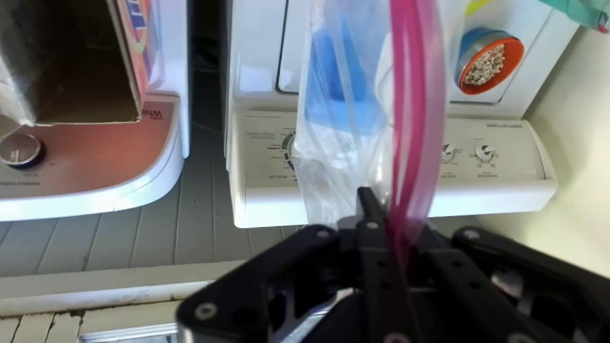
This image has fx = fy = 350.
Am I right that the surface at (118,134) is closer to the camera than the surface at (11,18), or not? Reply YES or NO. NO
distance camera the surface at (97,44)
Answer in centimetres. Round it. 50cm
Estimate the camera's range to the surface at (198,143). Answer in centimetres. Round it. 94cm
